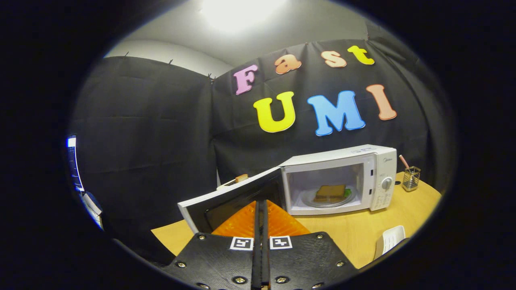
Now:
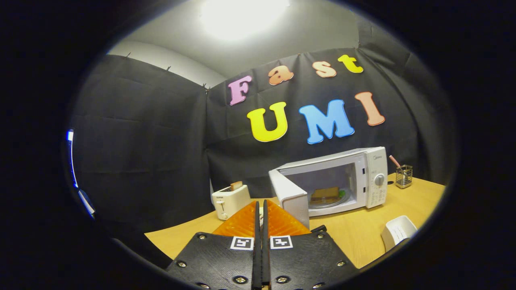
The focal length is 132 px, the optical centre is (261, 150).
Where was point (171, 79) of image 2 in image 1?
[174, 72]
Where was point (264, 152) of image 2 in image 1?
[271, 142]
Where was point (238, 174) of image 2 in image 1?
[245, 165]
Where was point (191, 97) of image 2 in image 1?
[196, 88]
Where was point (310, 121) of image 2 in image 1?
[319, 112]
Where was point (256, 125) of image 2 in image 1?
[263, 115]
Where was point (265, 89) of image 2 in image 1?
[272, 78]
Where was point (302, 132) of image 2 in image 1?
[311, 123]
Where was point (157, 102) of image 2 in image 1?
[160, 96]
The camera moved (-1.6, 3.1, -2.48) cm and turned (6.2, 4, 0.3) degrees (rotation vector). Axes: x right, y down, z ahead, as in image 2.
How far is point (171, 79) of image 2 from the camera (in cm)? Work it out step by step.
Same point in image 1: (174, 72)
Lens distortion: too large to triangulate
Estimated depth ≈ 86.9 cm
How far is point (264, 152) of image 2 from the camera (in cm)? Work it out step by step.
Same point in image 1: (271, 142)
Lens distortion: small
Without the rotation = (271, 142) rotated by (-6.2, -4, -0.3) degrees = (262, 156)
Disparity in y = 156 - 152 = 4 px, too small to triangulate
Estimated depth ≈ 96.1 cm
